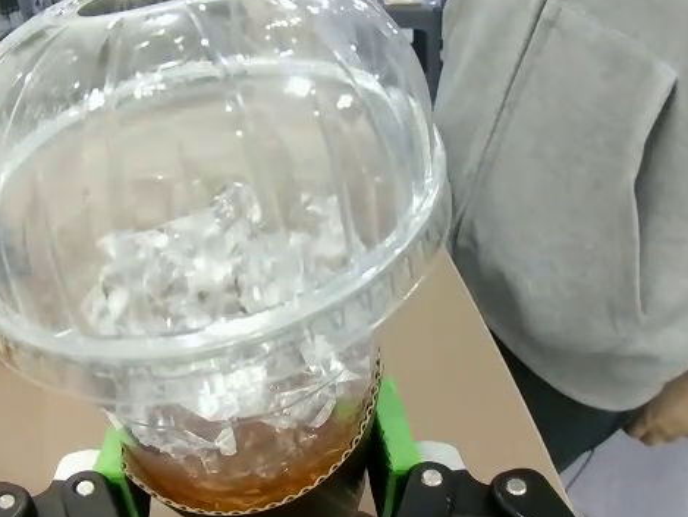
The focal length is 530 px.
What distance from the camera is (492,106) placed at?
0.391 metres

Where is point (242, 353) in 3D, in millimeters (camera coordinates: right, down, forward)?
(-13, 13, 69)

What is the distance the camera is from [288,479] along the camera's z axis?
0.096 metres

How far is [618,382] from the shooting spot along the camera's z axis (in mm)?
408

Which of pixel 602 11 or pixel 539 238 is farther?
pixel 539 238

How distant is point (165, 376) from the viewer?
0.067 m

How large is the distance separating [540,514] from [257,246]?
0.069m

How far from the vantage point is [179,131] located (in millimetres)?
71

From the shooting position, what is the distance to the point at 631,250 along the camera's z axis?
1.044 ft

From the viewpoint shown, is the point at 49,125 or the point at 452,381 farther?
the point at 452,381

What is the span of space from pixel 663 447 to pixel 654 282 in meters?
1.168

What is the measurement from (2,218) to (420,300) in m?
0.314

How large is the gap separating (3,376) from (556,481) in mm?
364

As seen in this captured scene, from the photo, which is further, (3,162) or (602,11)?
(602,11)

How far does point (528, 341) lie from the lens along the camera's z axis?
1.452 ft

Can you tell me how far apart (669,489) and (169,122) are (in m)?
1.473

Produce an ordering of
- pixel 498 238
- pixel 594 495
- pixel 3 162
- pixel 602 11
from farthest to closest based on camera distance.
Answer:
pixel 594 495 > pixel 498 238 > pixel 602 11 > pixel 3 162

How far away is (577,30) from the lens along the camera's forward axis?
299 mm

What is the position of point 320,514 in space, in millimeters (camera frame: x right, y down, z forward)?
(-5, 61, 116)

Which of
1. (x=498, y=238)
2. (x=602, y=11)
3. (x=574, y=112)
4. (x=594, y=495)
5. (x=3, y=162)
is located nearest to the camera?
(x=3, y=162)

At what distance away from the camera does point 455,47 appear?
1.442ft

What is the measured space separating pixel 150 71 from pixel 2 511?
0.082 m

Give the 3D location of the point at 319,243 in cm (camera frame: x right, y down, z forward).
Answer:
(-0.3, -0.2, 7.3)
